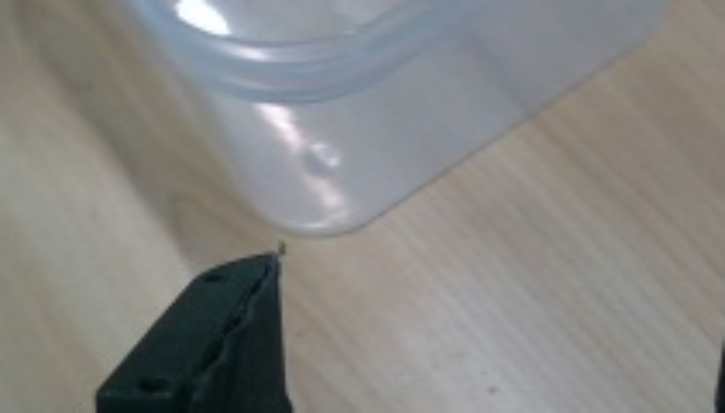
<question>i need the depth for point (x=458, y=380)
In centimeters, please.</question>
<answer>Roughly 22.4 centimeters.</answer>
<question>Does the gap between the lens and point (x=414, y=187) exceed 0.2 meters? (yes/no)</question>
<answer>Yes.</answer>
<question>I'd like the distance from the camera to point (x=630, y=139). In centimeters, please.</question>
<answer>Depth: 25.7 centimeters.</answer>
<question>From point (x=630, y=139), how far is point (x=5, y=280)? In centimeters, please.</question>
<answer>~21.0 centimeters</answer>
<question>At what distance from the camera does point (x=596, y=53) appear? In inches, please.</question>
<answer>The camera is 10.4 inches from point (x=596, y=53).</answer>
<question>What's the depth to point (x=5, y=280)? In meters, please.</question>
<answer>Looks like 0.240 meters.</answer>
